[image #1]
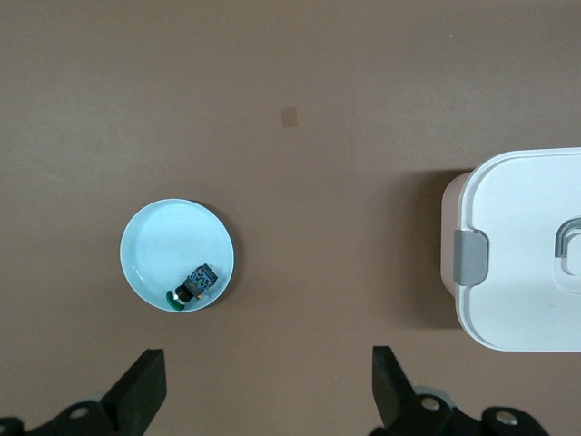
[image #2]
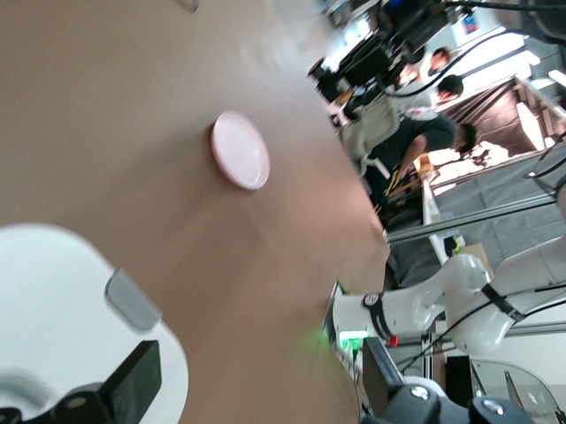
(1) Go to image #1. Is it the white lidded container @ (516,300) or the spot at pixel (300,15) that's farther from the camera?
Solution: The spot at pixel (300,15)
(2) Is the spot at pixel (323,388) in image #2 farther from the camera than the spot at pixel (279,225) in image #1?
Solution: Yes
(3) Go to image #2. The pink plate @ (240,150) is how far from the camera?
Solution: 799 millimeters
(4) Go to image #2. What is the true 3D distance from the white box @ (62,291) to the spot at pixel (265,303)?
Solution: 489 millimeters
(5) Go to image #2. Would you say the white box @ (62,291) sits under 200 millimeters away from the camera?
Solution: No
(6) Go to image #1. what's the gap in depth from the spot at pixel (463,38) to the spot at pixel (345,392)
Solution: 85 millimeters
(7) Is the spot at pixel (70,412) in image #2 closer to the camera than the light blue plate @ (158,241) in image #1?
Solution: Yes
